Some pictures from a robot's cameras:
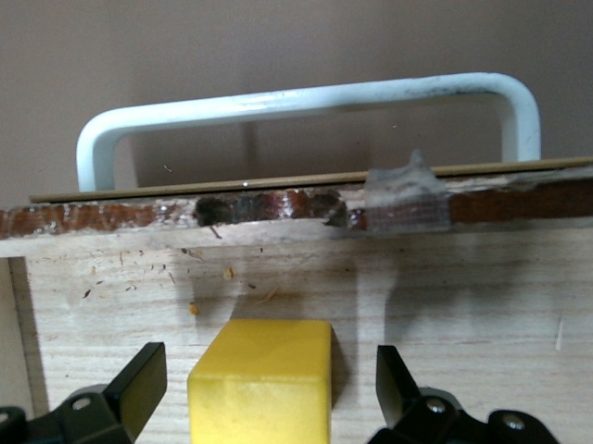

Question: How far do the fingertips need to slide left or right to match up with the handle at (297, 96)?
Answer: 1.0 centimetres right.

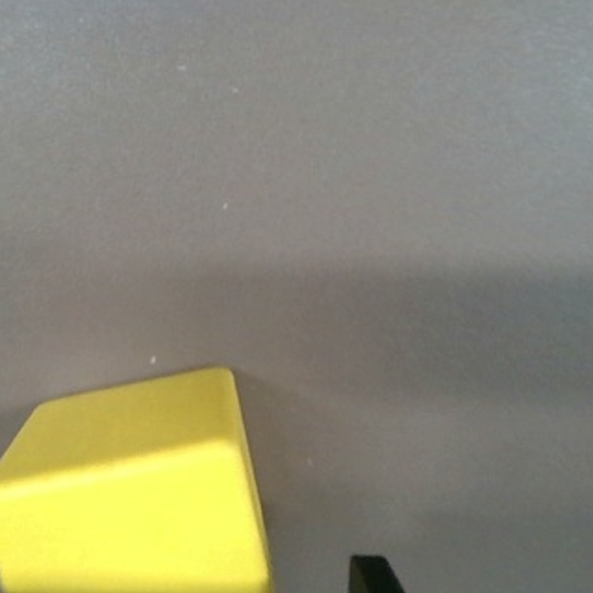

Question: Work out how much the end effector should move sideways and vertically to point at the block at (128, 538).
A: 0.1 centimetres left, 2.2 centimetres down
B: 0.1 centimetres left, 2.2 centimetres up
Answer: B: 0.1 centimetres left, 2.2 centimetres up

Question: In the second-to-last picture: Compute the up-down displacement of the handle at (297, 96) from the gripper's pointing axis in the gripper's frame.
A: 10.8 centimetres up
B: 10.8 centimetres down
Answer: A: 10.8 centimetres up

